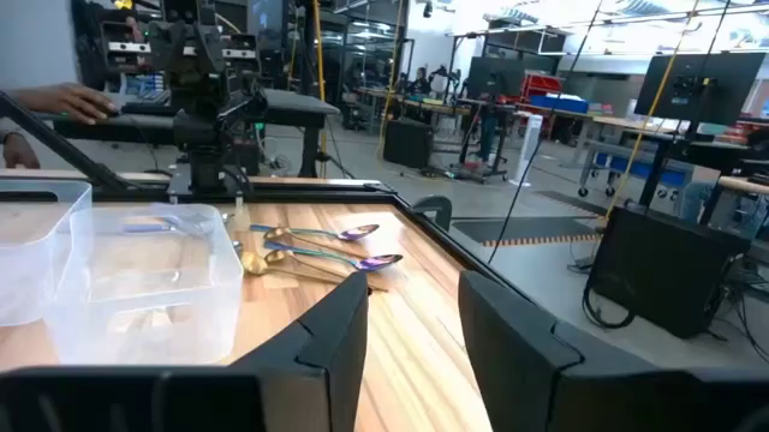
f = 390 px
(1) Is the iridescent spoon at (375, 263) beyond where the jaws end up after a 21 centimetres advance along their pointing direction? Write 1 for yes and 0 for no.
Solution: 1
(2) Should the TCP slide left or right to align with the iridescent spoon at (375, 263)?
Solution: left
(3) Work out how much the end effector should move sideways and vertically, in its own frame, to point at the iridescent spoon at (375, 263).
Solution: 2.2 centimetres left, then 19.2 centimetres down
